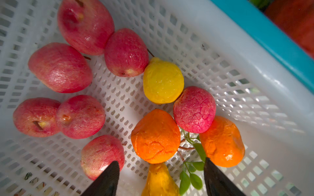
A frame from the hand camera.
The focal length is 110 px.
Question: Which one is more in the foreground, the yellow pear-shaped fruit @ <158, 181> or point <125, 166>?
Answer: The yellow pear-shaped fruit @ <158, 181>

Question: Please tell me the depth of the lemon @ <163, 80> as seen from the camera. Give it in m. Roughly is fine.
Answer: 0.12 metres

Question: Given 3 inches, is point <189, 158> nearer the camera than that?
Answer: No

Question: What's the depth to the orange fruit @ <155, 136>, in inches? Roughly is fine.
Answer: 5 inches

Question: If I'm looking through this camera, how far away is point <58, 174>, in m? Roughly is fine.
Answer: 0.16 metres

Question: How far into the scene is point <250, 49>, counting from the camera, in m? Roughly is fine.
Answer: 0.07 metres

